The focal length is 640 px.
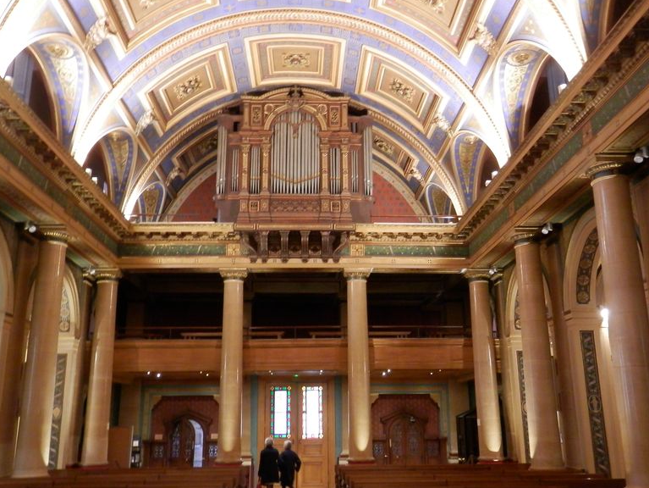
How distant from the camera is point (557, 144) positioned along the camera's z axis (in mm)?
10841

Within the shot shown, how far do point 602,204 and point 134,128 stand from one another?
11.1m

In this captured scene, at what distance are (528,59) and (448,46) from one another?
193cm

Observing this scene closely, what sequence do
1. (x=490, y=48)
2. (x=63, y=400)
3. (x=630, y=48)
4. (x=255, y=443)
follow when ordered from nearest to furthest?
1. (x=630, y=48)
2. (x=490, y=48)
3. (x=63, y=400)
4. (x=255, y=443)

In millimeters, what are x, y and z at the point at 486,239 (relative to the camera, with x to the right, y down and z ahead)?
(3792, -108, 14900)

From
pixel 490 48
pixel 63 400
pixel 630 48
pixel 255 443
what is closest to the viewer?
pixel 630 48

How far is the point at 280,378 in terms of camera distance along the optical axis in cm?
1935

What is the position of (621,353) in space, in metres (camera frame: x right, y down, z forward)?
(4.20, 1.55, 9.01)

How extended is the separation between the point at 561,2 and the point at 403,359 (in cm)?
968

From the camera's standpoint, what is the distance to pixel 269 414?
1913 centimetres

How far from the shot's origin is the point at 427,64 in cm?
1469

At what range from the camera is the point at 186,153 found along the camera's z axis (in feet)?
61.1

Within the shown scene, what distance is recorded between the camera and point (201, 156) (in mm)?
19131

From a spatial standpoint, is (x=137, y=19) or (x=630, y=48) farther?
(x=137, y=19)

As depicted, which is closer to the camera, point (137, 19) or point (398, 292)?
point (137, 19)

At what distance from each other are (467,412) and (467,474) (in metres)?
8.83

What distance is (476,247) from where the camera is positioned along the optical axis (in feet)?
51.6

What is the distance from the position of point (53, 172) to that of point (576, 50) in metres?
9.44

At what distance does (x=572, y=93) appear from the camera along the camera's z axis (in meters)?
9.63

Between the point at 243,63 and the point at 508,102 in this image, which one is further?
the point at 243,63

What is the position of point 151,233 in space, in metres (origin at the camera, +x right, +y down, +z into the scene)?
(-4.42, -0.27, 16.28)

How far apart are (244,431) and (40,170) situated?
10.3m

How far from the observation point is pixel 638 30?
26.0ft
